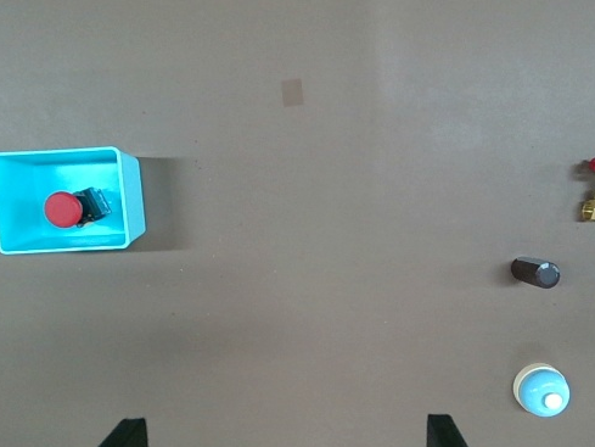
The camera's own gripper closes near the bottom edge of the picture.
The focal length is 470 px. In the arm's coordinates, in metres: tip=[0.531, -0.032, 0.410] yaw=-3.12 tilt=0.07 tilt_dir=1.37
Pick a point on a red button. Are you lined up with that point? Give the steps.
Red button: at (63, 207)
Spot straight below the gripper: (317, 247)
Error right in the image ≈ -0.264 m
Error up in the image ≈ 0.060 m
Image right, in the arm's axes = (cos(yaw), sin(yaw)) = (cos(-3.12), sin(-3.12)) = (-1.000, -0.022)
Image up, in the arm's axes = (-sin(yaw), cos(yaw)) = (0.022, -1.000)
Move = error right * image right + error up * image up = -0.264 * (-1.000, -0.022) + 0.060 * (0.022, -1.000) = (0.265, -0.054) m
Target = tip + move = (0.531, -0.032) + (0.265, -0.054) = (0.796, -0.086) m
Distance to move = sqrt(0.265^2 + (-0.054)^2) = 0.270 m
Lined up (within 0.02 m)? 0.270 >= 0.02, so no
